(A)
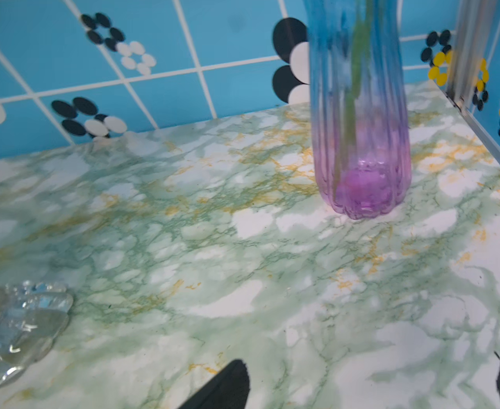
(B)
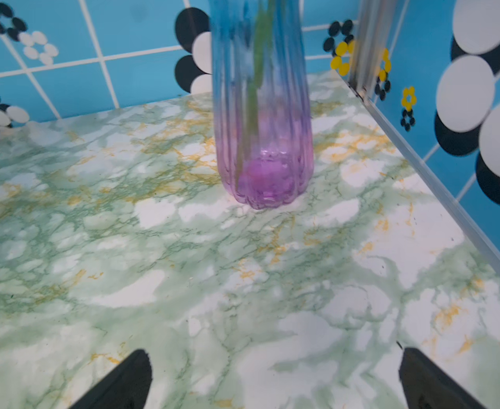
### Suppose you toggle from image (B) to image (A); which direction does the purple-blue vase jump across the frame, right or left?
Right.

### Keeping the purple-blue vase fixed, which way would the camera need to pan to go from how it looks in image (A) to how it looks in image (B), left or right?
Right.

